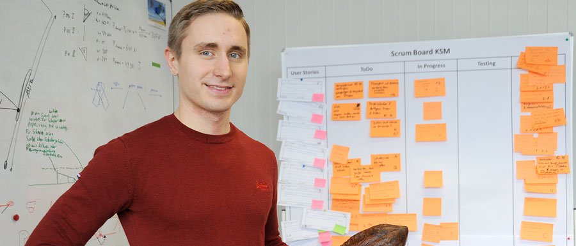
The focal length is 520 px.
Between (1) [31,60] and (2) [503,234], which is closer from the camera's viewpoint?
(1) [31,60]

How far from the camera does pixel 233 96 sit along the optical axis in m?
1.15

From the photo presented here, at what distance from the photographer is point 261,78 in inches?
127

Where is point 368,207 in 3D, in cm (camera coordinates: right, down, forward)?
(42, 44, 270)

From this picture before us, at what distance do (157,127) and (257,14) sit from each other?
7.29 feet

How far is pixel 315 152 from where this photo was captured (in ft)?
9.06

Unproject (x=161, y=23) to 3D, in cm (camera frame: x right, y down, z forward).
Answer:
(-72, -57, 296)

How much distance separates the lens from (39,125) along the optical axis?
198 cm

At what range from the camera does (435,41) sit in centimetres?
268

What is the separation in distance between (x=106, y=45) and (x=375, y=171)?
147cm

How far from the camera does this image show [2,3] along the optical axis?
185 cm

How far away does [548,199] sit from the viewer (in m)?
2.55

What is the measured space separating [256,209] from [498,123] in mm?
1846

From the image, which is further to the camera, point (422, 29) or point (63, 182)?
point (422, 29)

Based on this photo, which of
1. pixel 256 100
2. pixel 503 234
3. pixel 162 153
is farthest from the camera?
pixel 256 100

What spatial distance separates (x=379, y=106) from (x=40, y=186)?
164 centimetres

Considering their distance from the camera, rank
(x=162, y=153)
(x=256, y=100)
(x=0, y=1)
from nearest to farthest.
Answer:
(x=162, y=153) < (x=0, y=1) < (x=256, y=100)

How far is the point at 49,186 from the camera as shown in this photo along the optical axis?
202cm

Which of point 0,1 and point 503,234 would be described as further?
point 503,234

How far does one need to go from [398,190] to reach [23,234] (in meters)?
1.73

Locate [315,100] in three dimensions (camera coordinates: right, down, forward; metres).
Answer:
(0.15, -0.12, 2.78)

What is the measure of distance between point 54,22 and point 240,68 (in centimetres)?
129

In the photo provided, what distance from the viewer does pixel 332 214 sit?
2717mm
